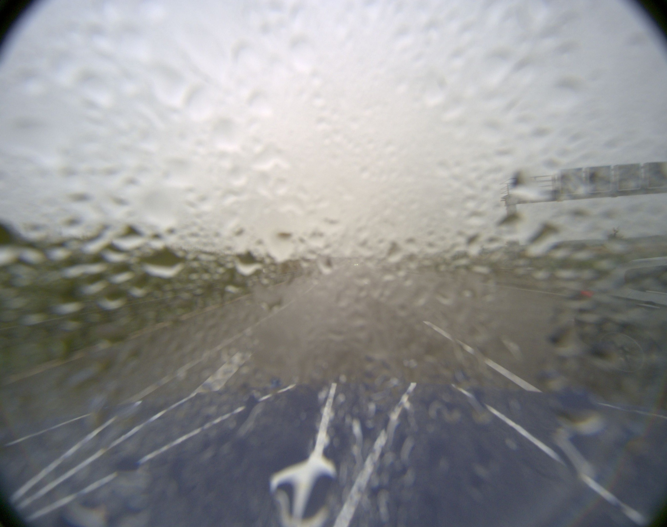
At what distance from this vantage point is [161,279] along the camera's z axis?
13104mm

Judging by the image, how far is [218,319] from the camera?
7.50 metres

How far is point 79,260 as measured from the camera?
1060cm

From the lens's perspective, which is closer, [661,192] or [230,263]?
[661,192]

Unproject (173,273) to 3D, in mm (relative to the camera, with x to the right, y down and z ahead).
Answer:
(-10194, 496, 14808)

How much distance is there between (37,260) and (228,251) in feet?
64.1

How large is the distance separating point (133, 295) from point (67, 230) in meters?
5.21

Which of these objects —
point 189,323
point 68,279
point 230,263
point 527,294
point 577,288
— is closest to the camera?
point 577,288

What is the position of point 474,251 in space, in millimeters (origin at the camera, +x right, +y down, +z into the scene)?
(1799, -191, 3010)

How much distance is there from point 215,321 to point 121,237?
39.9 ft

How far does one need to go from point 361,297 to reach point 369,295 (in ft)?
2.62

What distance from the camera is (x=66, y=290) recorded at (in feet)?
27.9

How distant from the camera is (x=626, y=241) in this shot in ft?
99.7

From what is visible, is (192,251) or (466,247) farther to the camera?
(192,251)

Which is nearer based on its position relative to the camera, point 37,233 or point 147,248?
point 37,233

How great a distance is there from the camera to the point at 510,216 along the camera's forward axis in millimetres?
15229

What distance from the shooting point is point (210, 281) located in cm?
1543

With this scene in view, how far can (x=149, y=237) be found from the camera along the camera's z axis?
16.1 m

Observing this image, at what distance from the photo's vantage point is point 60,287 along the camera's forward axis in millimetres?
8550

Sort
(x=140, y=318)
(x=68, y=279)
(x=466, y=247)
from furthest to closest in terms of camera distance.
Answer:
(x=68, y=279), (x=140, y=318), (x=466, y=247)

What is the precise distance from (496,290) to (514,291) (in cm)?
58

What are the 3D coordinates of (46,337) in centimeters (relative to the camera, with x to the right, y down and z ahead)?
(-509, 126, 414)

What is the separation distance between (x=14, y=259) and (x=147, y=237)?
778 cm
